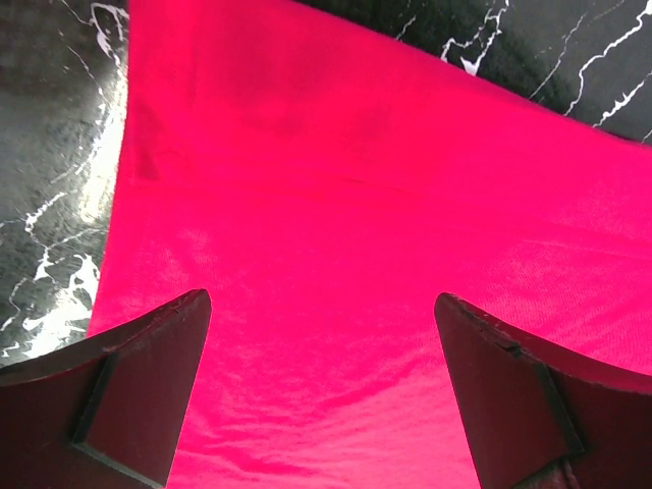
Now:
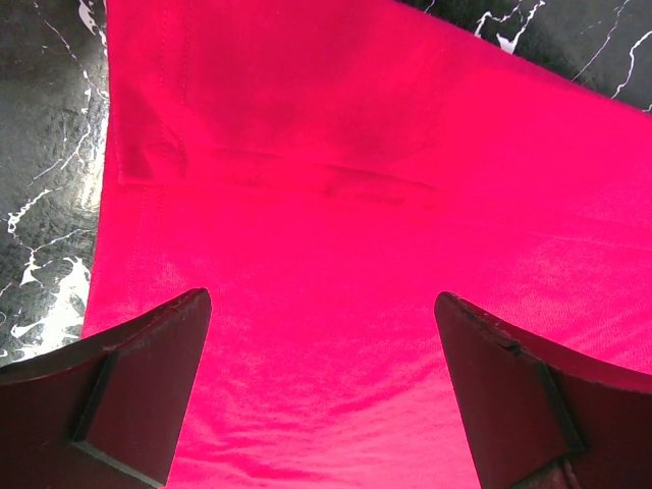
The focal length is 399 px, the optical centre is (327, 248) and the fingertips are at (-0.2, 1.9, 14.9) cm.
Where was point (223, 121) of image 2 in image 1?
[225, 132]
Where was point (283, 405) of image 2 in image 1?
[275, 399]
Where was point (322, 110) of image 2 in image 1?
[311, 123]
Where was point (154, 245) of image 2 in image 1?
[159, 242]
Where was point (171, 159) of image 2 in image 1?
[178, 164]
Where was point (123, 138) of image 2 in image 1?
[137, 145]
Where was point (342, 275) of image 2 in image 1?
[331, 273]
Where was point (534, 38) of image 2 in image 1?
[494, 61]
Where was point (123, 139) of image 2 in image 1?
[136, 146]
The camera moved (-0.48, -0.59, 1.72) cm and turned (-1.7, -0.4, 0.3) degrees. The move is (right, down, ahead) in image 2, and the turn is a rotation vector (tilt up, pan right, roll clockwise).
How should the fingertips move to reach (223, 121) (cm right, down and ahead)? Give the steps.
Match in image 1: (225, 132)
Lens distortion: small
Corrected for the turn = (225, 132) rotated by (1.7, 0.4, -0.3) degrees = (226, 120)
Shift in x = 226 - 223 = 3 px, too small to triangulate
Estimated depth ~ 14.2 cm
Right of the camera = (x - centre x) * depth / focal length = (223 - 327) * 14.2 / 399 = -3.7 cm
Down from the camera = (y - centre y) * depth / focal length = (121 - 248) * 14.2 / 399 = -4.5 cm
Offset = (right, down, depth) - fingertips = (-3.7, -4.5, 14.2) - (-0.2, 1.9, 14.9) = (-3.5, -6.4, -0.7) cm
Between the fingers? no
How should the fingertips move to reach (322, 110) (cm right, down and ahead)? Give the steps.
Match in image 1: (311, 123)
Lens distortion: small
Corrected for the turn = (311, 123) rotated by (1.7, 0.4, -0.3) degrees = (313, 110)
Shift in x = 313 - 322 = -9 px, too small to triangulate
Estimated depth ~ 14.4 cm
Right of the camera = (x - centre x) * depth / focal length = (322 - 327) * 14.4 / 399 = -0.2 cm
Down from the camera = (y - centre y) * depth / focal length = (110 - 248) * 14.4 / 399 = -5.0 cm
Offset = (right, down, depth) - fingertips = (-0.2, -5.0, 14.4) - (-0.2, 1.9, 14.9) = (0.0, -6.9, -0.5) cm
Between the fingers? no
